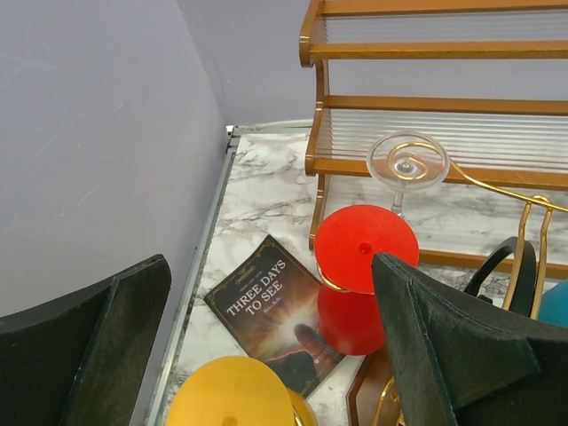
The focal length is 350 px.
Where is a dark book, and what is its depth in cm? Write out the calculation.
Position in the image: (264, 302)
Opposite edges: (236, 270), (333, 368)
Size in pixels = sqrt((333 - 236)**2 + (368 - 270)**2) = 138 px
Physical size ~ 20.4 cm
Depth = focal length * physical size / size in pixels = 350 * 20.4 / 138 = 51.7 cm
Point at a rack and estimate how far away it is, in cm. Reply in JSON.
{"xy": [495, 138], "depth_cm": 45.2}
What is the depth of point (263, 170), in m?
0.67
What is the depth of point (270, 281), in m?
0.53
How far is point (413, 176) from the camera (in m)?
0.30
